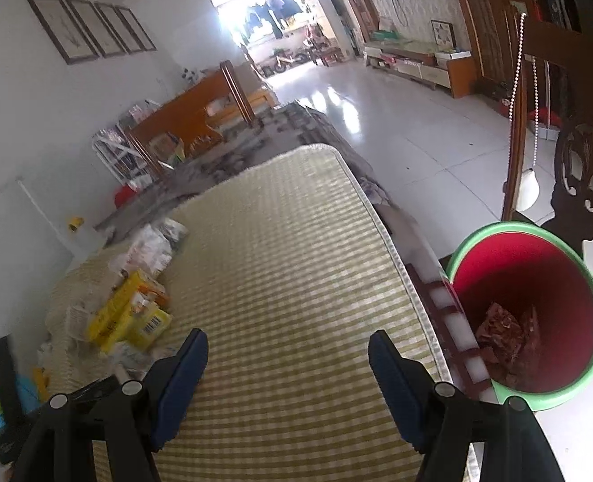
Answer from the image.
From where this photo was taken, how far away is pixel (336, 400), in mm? It's about 194 mm away.
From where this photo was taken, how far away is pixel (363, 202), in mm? It's about 337 mm away.
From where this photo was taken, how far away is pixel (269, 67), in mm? It's about 4542 mm away.
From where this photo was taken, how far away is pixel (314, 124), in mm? It's about 573 mm away.
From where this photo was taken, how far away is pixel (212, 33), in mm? It's about 2823 mm away.
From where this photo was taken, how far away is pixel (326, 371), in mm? It's about 215 mm away.
